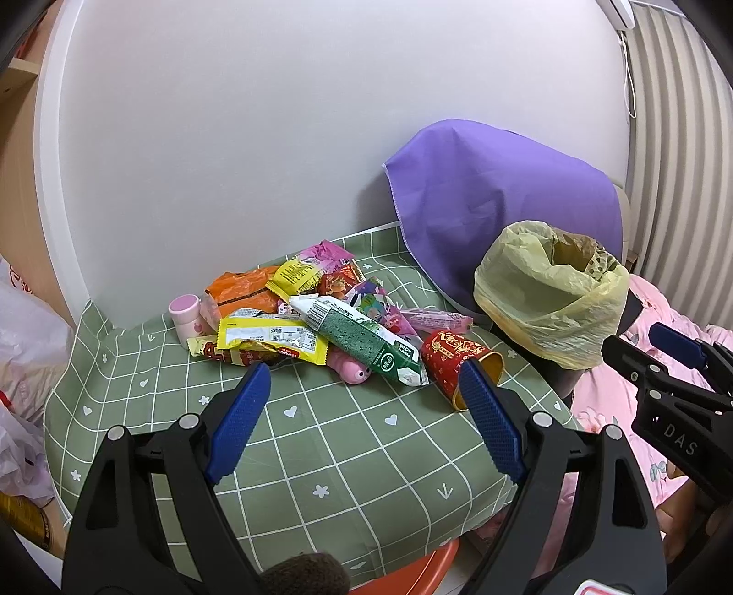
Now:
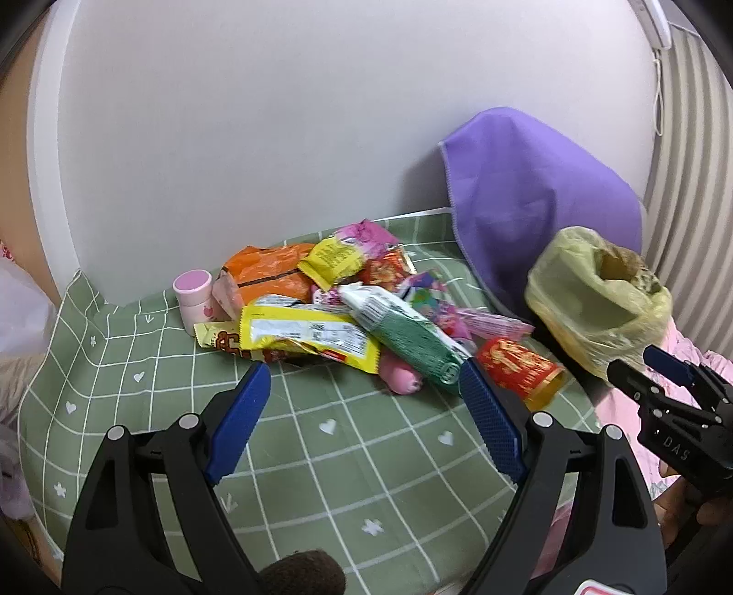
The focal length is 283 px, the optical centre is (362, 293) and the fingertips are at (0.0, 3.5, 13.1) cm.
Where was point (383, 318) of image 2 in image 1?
[324, 319]
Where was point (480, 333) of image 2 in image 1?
[425, 328]
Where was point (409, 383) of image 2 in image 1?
[357, 373]
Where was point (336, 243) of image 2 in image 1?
[296, 263]
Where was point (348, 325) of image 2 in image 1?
[301, 328]
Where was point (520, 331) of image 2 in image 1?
[462, 323]
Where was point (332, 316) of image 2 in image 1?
[289, 322]
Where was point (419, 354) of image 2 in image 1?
[359, 347]
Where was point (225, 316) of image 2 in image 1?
[211, 330]
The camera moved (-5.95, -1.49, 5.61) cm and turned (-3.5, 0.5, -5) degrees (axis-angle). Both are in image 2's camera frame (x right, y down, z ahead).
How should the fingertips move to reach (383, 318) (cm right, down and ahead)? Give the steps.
Same point in image 1: (324, 319)
Lens distortion: small
Corrected for the turn = (324, 319) rotated by (3.5, -0.5, 5) degrees = (320, 298)
Disparity in x = 320 - 383 = -63 px
Pixels from centre = 320 - 362 = -42 px
Depth = (focal length * move right - pixels from centre * move ahead) / disparity = (283 * (-5.95) - (-42) * 5.61) / (-63) = (-1683.85 - (-235.62)) / (-63) = -1448.23 / (-63) = 23.0 cm
Right of the camera = (x - centre x) * depth / focal length = (383 - 362) * 23.0 / 283 = 1.7 cm
Down from the camera = (y - centre y) * depth / focal length = (318 - 293) * 23.0 / 283 = 2.0 cm
From the fingertips = (right, down, depth) - fingertips = (1.7, 2.0, 23.0) - (0.0, 3.5, 13.1) = (1.7, -1.5, 9.9) cm
Between the fingers? no
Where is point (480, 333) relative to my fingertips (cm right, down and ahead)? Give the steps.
Same point in image 1: (425, 328)
Lens distortion: too large to triangulate
Depth by eye: about 29.5 cm
Right of the camera: about 13.2 cm
Down from the camera: about 4.4 cm
From the fingertips = (right, down, depth) - fingertips = (13.2, 4.4, 29.5) - (0.0, 3.5, 13.1) = (13.2, 0.9, 16.4) cm
Between the fingers? no
